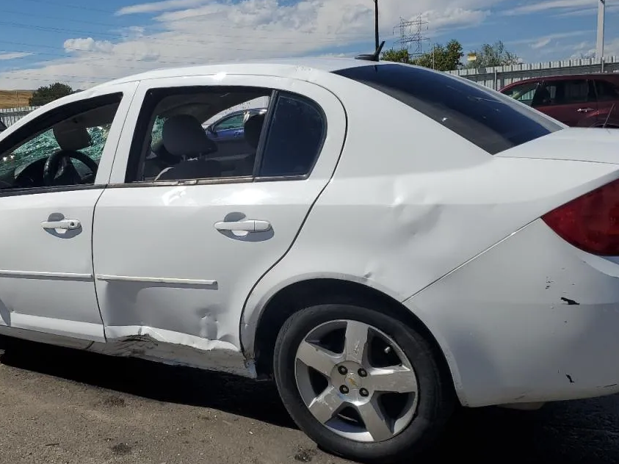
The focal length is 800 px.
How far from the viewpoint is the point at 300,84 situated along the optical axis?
3.46 m

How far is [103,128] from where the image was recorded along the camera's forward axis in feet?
13.6

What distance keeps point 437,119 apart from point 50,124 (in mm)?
2174

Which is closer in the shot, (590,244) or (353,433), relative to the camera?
(590,244)

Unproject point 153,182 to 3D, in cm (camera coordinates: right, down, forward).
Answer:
(-73, -23, 370)

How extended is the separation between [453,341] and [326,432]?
2.44ft

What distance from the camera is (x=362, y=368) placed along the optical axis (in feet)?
10.4

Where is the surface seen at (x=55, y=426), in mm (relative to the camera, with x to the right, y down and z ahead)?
(-1230, 945, 3776)

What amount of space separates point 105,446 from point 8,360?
1.56 metres

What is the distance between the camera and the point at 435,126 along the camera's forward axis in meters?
3.17

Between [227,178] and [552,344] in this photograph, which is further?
[227,178]

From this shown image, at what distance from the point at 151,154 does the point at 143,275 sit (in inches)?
23.6

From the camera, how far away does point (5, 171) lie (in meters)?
4.37

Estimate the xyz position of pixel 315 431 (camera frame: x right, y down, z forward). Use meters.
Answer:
(0.02, 0.85, 3.38)

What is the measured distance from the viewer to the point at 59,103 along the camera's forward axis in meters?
4.19

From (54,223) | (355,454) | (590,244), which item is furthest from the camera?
(54,223)

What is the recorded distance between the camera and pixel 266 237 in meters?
3.29

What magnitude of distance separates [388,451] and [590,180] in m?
1.30

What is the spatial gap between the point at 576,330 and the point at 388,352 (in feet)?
2.40

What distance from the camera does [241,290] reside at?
3380mm

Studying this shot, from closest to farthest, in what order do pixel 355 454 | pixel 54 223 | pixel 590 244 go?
pixel 590 244, pixel 355 454, pixel 54 223

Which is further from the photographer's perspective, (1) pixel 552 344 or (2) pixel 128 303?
(2) pixel 128 303

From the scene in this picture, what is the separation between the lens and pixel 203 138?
3.85 metres
